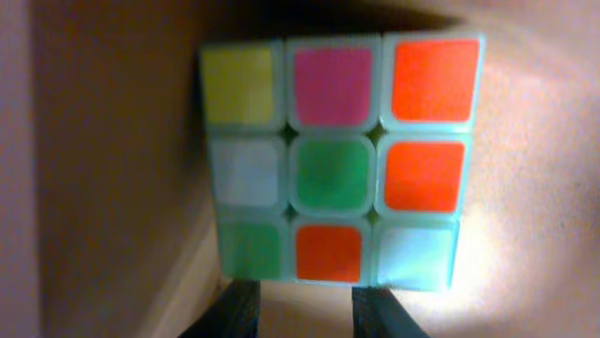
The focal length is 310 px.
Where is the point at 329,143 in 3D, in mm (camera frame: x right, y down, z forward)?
(7, -5, 67)

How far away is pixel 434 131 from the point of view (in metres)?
0.064

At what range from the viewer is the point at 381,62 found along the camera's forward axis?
0.062 metres

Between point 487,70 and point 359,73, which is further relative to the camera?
point 487,70

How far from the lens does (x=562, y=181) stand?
0.113 metres

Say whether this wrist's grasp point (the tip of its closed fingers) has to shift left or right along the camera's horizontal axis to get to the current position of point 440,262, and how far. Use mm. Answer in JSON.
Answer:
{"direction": "right", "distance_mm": 34}

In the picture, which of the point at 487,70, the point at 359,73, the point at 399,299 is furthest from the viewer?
the point at 399,299

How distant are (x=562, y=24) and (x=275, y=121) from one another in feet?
0.345

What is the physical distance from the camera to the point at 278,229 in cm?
7.3

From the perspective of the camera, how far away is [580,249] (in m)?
0.119

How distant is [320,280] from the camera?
7.6 centimetres

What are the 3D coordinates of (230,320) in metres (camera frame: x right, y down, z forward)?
(-0.014, 0.031, 0.062)

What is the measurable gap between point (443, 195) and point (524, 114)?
0.070m

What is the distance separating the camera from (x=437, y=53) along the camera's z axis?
0.061 metres

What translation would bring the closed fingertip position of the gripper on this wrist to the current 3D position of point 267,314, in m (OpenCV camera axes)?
(-0.014, 0.037, 0.054)

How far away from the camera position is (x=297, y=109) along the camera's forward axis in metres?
0.065

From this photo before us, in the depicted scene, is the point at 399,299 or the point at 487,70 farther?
the point at 399,299

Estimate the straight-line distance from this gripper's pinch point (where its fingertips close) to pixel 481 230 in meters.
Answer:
0.081

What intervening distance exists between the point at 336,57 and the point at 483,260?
113mm

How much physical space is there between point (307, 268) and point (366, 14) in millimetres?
88

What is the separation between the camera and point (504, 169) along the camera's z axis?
11.6 cm

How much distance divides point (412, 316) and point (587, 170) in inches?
3.55

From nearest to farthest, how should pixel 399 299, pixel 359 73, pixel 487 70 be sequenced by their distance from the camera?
pixel 359 73 → pixel 487 70 → pixel 399 299

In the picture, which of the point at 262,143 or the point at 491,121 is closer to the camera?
the point at 262,143

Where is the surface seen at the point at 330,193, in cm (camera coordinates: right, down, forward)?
(0.8, 0.6, 7.0)

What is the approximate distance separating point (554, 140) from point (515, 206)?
0.091ft

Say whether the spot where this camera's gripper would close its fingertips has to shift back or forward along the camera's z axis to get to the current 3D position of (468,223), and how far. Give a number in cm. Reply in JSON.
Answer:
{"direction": "forward", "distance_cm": 2.8}
